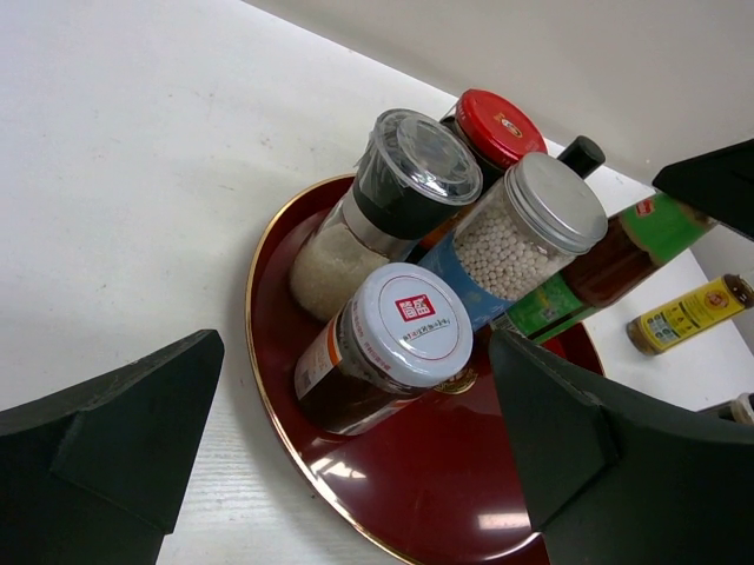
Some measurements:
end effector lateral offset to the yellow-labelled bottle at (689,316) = right by 314 millimetres
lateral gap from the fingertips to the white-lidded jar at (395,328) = right by 17 millimetres
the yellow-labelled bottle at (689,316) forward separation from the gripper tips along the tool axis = 176 millimetres
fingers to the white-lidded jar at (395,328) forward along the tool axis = 34 millimetres
